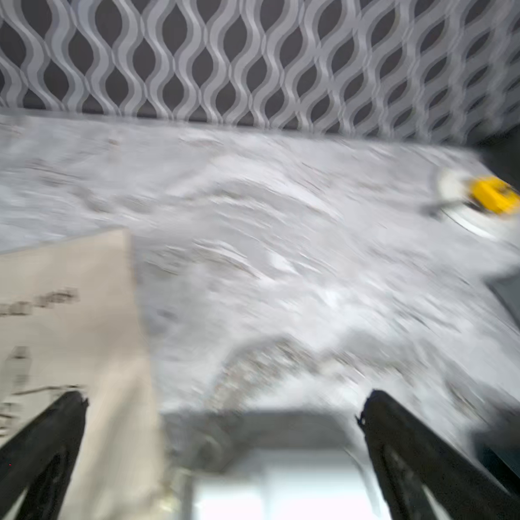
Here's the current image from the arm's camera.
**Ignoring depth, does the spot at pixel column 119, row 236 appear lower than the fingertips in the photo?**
No.

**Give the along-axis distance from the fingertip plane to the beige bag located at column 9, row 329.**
Estimated 0.143 m.

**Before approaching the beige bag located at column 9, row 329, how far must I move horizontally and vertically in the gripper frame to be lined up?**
It's 0.199 m left and 0.096 m down in the gripper's frame.

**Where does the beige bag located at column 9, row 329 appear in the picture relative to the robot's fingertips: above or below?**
The beige bag located at column 9, row 329 appears above the robot's fingertips in the picture.

